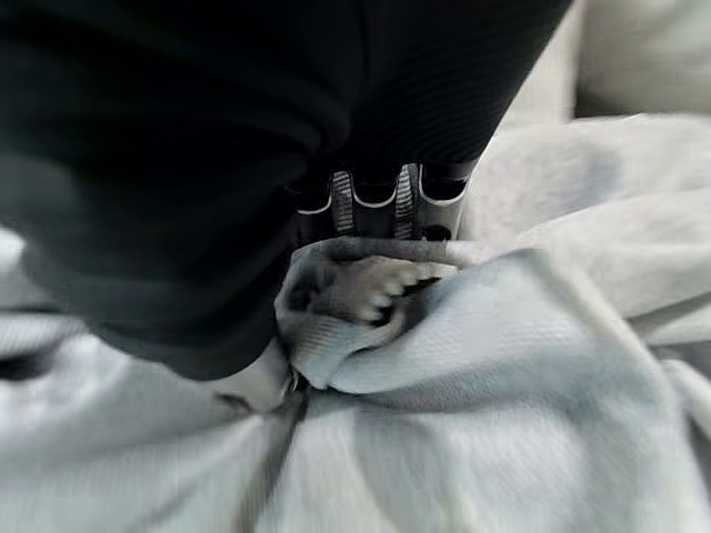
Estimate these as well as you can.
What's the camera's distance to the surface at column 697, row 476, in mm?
73 mm.
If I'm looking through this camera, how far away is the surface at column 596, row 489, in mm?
73 mm.
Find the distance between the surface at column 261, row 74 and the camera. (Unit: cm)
4.5 cm.
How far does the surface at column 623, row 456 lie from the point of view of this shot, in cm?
7.4 cm.
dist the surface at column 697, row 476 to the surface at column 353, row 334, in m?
0.079 m.
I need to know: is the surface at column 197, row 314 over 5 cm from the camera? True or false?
True.
